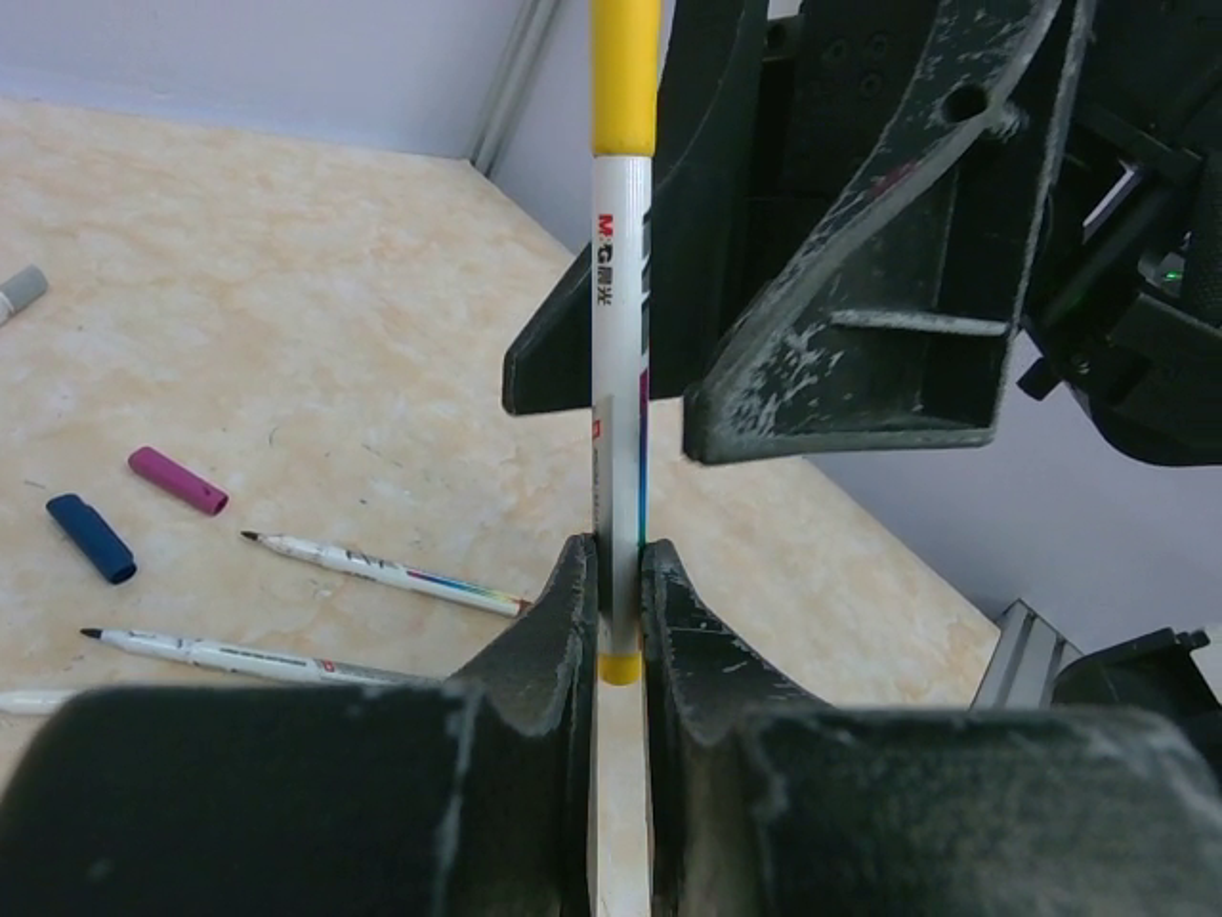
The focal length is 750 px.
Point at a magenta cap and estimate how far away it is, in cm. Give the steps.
Location: (159, 469)
Opposite edges: (132, 453), (224, 507)
Apparent size = √((224 − 132)² + (507 − 453)²) = 107 px
True size ≈ 4.5 cm
Distance = focal length × true size / apparent size = 750 × 4.5 / 107 = 31.5 cm
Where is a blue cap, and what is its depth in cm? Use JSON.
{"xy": [69, 511], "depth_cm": 28.6}
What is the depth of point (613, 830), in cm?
30.8
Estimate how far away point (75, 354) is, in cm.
35.6
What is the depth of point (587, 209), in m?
0.803
